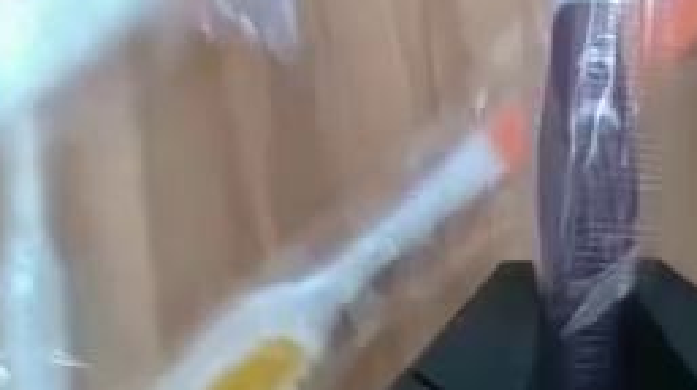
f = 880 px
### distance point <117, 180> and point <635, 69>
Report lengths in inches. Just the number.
3

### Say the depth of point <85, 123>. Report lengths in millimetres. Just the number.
140

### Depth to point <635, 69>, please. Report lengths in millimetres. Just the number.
118

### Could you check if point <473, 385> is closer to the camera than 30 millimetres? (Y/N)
N.

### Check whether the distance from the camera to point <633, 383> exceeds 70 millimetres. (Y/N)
Y.

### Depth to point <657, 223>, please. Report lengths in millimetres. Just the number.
121

